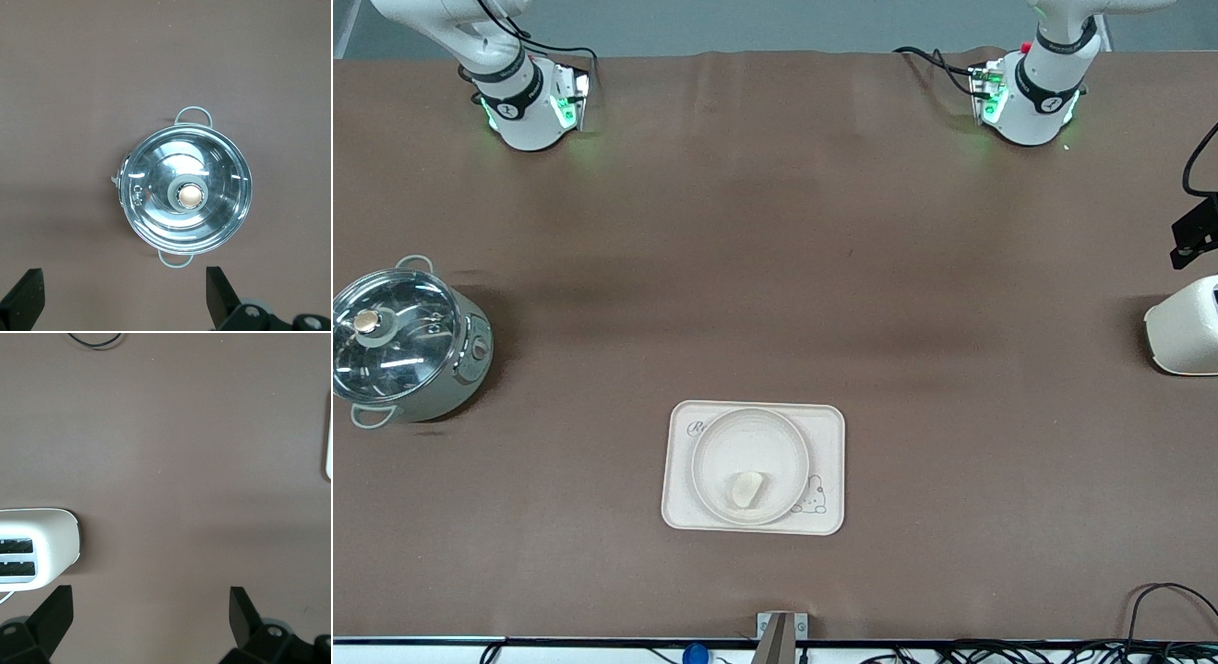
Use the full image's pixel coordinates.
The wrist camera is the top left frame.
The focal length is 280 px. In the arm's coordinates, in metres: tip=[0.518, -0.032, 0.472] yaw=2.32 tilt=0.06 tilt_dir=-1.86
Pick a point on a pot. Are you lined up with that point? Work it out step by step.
Pot: pixel (184, 186)
Going straight down, the gripper lands at: (142, 189)
Gap right in the image ≈ 0.072 m
Gap up in the image ≈ 0.017 m
Image right, in the arm's axes = (cos(yaw), sin(yaw)) = (cos(2.32), sin(2.32)) = (-0.681, 0.732)
Image up, in the arm's axes = (-sin(yaw), cos(yaw)) = (-0.732, -0.681)
Move = gap right × image right + gap up × image up = 0.072 × (-0.681, 0.732) + 0.017 × (-0.732, -0.681) = (-0.061, 0.041) m
Goal = tip + move = (0.518, -0.032) + (-0.061, 0.041) = (0.457, 0.009) m
Distance to move = √((-0.061)² + 0.041²) = 0.073 m
Lined up (within 0.02 m)? 0.073 ≥ 0.02, so no
